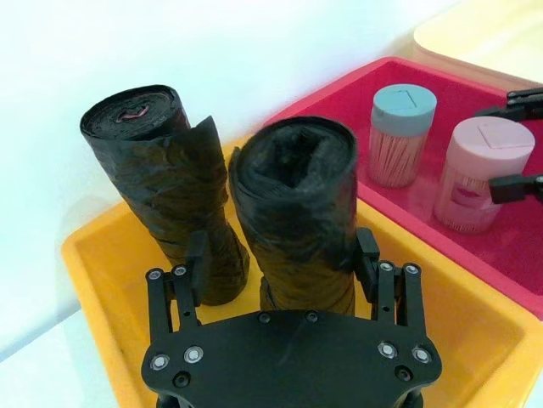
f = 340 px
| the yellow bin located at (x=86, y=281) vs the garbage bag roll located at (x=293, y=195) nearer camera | the garbage bag roll |
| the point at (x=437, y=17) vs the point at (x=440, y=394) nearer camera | the point at (x=440, y=394) |
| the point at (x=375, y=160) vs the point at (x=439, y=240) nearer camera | the point at (x=439, y=240) |
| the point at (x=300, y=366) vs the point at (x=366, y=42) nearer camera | the point at (x=300, y=366) |
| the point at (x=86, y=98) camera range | 0.199 metres |
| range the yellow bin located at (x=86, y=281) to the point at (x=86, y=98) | 0.112 metres |
